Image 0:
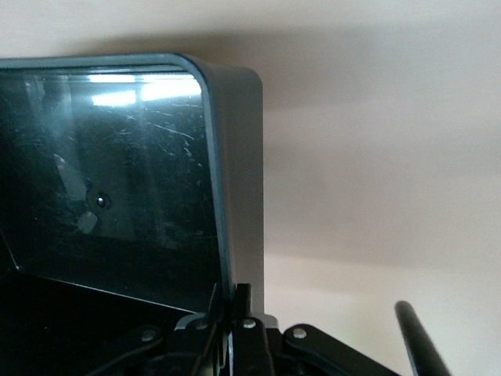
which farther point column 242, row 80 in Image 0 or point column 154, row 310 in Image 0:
Point column 154, row 310 in Image 0.
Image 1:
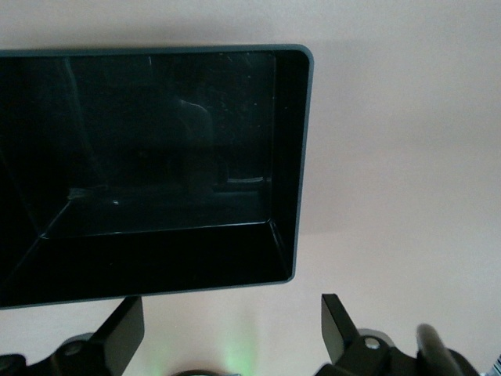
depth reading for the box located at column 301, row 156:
263mm.
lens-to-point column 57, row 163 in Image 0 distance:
270mm.
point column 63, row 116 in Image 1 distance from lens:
319mm.
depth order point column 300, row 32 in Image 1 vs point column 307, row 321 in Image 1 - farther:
Point column 307, row 321 in Image 1.
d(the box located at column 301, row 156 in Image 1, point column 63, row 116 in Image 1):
255mm.
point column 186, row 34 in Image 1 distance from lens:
292mm.
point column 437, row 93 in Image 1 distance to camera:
346mm.
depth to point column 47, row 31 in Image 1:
280mm.
